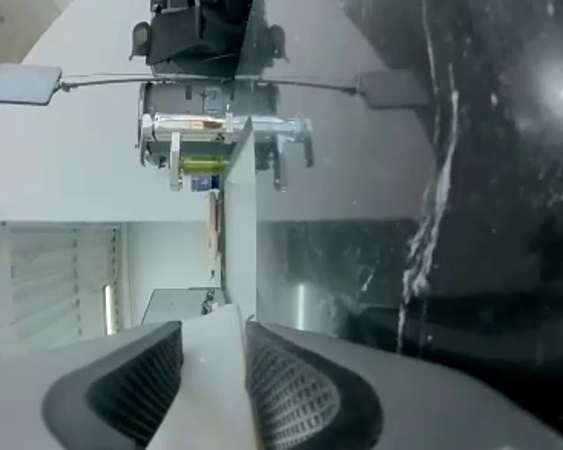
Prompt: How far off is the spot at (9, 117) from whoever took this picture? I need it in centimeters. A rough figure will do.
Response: 116 cm

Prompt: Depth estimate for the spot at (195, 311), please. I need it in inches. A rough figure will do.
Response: 122 in

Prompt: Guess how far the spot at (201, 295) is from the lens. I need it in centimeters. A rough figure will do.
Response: 354 cm

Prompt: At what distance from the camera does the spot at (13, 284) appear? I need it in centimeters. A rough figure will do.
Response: 131 cm

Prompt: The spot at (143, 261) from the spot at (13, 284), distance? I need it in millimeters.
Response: 2945 mm

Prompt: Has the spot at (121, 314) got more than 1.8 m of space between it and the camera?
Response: yes

